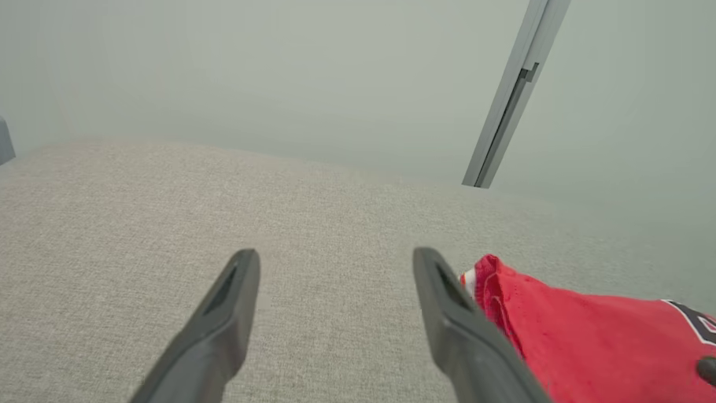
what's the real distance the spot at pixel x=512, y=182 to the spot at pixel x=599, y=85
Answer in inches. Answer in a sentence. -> The spot at pixel x=512, y=182 and the spot at pixel x=599, y=85 are 9.4 inches apart.
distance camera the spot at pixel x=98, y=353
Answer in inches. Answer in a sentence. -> The spot at pixel x=98, y=353 appears at a camera distance of 8.0 inches.
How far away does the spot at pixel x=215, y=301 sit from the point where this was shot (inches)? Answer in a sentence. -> Along the camera's viewing axis, the spot at pixel x=215, y=301 is 3.3 inches out.
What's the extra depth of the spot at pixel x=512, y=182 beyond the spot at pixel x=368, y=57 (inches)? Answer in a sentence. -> From the camera, the spot at pixel x=512, y=182 is more distant than the spot at pixel x=368, y=57 by 5.1 inches.
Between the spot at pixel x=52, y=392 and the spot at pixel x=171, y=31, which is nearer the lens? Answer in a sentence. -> Weighing the spot at pixel x=171, y=31 against the spot at pixel x=52, y=392 for camera distance, the nearer is the spot at pixel x=52, y=392.
